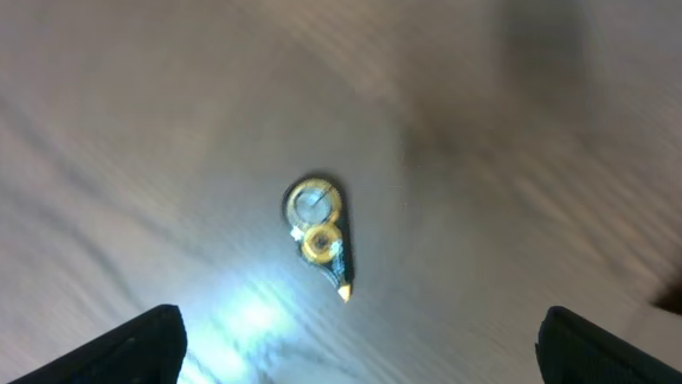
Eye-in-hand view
- Is the camera more than 60 centimeters away from the spot at (644, 91)? Yes or no?
- no
- How far from the camera would you say the spot at (378, 149) is? Report lengths in centimetres.
- 31.0 centimeters
- Length of the straight line joining the spot at (553, 34) and the spot at (409, 45)? Report lengths in centimetres.
- 11.9 centimeters
- How far does the spot at (553, 34) lie from the point of view of this shot? Report lengths in centimetres.
- 30.6 centimeters
- Find the depth of the spot at (0, 77). Report lengths in centimetres.
- 33.6 centimeters
